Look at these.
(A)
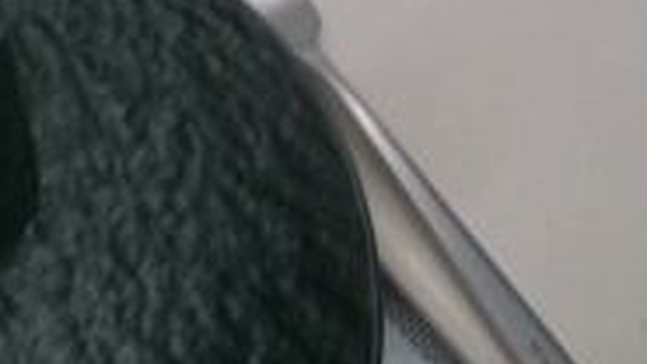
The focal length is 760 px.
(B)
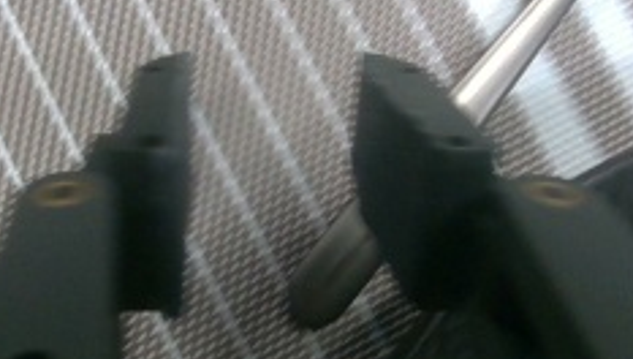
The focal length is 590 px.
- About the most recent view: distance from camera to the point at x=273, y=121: 12.0 centimetres
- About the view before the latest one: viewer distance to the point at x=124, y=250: 16.6 centimetres
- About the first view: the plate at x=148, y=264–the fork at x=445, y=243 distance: 7.0 centimetres
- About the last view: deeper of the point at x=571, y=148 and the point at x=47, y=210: the point at x=571, y=148
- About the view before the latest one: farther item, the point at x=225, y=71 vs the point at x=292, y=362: the point at x=225, y=71
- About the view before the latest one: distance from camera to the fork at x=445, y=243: 18.7 centimetres
